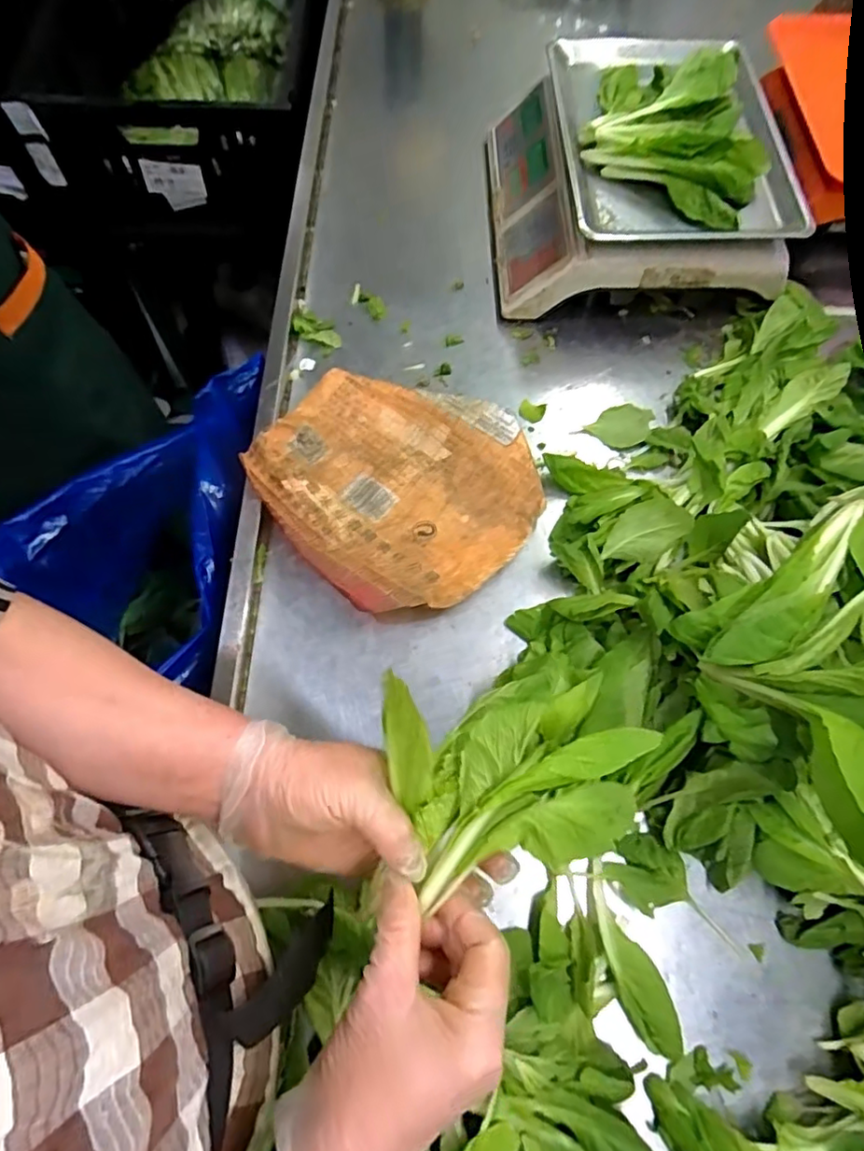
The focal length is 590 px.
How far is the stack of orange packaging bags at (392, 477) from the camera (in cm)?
59.4
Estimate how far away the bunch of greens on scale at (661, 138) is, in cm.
62.6
